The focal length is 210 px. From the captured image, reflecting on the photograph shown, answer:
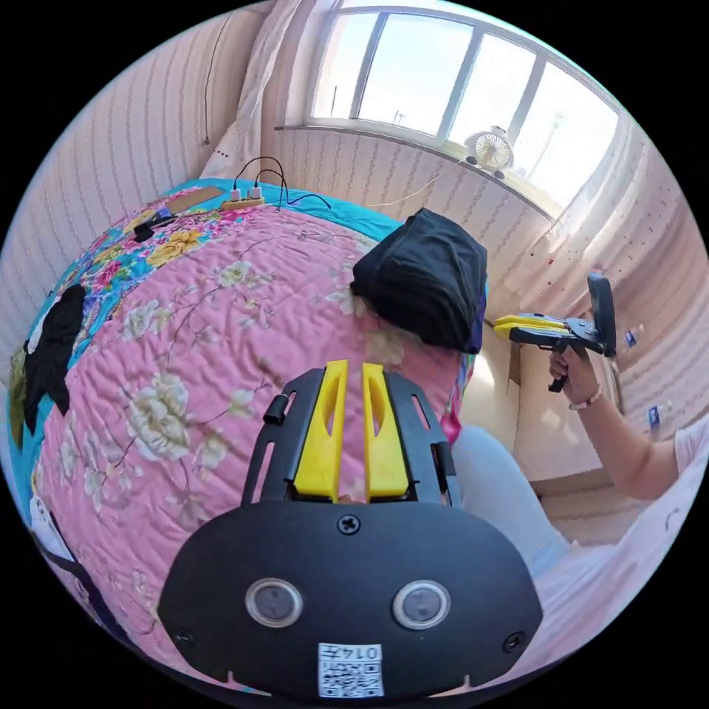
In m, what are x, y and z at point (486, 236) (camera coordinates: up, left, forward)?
(0.745, -0.763, 0.975)

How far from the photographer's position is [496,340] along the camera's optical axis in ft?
4.426

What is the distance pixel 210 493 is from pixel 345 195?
1660 mm

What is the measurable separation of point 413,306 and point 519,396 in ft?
4.302

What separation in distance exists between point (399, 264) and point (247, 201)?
77.6cm

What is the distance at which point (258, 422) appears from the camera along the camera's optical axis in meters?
0.287

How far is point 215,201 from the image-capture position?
660 mm

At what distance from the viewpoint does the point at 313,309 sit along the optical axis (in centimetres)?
42.5

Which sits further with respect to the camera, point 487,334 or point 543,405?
point 487,334

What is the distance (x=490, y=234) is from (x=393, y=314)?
3.617 feet

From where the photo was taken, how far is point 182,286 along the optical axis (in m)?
0.387

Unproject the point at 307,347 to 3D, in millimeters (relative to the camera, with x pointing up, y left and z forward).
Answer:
(26, 93, 371)

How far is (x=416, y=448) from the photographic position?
7.2 centimetres

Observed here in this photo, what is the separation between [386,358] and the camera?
0.395 meters

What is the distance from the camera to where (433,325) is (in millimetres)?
383

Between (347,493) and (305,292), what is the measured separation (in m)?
0.404

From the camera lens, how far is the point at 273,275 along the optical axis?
0.457 meters

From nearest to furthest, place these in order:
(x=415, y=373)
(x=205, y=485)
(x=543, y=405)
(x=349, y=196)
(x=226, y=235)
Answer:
1. (x=205, y=485)
2. (x=415, y=373)
3. (x=226, y=235)
4. (x=543, y=405)
5. (x=349, y=196)

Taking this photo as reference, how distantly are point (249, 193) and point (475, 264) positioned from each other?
0.905 meters

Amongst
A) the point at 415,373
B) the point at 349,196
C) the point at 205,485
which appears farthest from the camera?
the point at 349,196

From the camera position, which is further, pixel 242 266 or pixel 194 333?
pixel 242 266

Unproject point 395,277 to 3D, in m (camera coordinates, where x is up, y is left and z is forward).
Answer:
(0.154, -0.067, 0.359)

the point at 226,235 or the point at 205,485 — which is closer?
the point at 205,485
